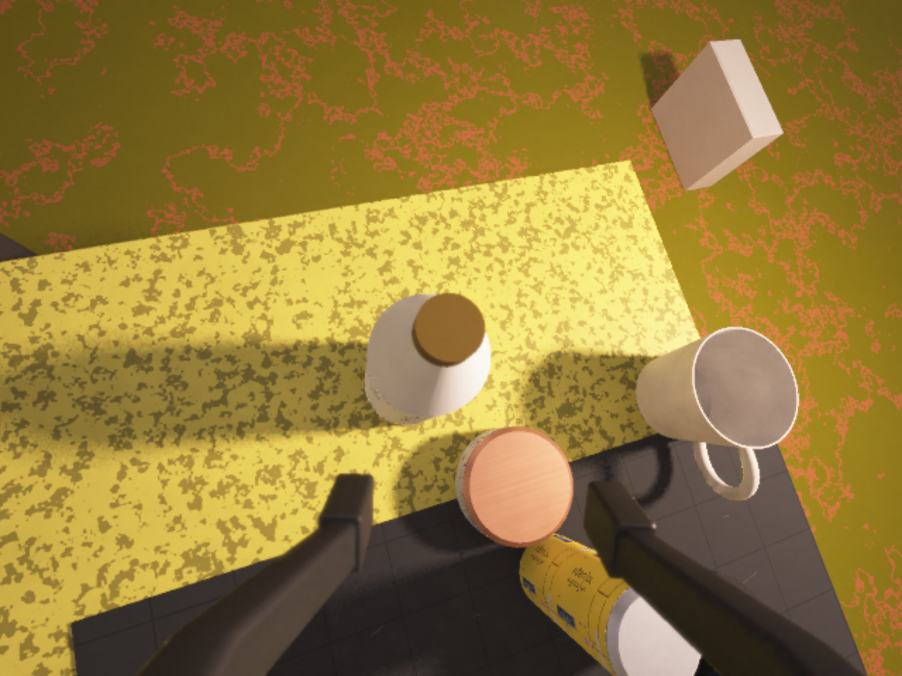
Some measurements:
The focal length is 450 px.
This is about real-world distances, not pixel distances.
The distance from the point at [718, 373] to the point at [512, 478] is 21.7 cm.
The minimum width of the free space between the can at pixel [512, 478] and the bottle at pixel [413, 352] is 3.6 cm.
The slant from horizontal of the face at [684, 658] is 0 degrees.
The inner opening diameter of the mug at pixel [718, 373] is 8.7 cm.
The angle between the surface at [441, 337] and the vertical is 90 degrees.
